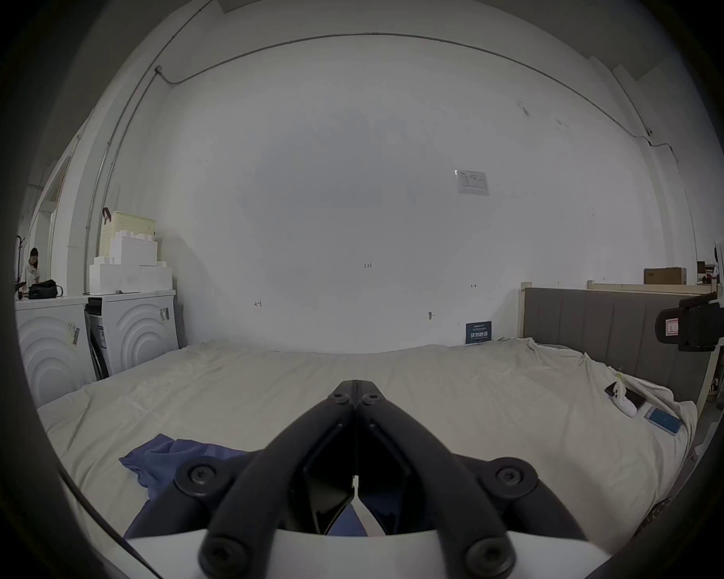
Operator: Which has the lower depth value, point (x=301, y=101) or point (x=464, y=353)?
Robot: point (x=464, y=353)
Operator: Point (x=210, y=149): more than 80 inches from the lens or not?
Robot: no
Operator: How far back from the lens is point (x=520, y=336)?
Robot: ~44.3 inches
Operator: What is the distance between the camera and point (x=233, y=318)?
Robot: ~47.8 inches
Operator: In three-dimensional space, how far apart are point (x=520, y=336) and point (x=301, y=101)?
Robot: ~83.4 inches
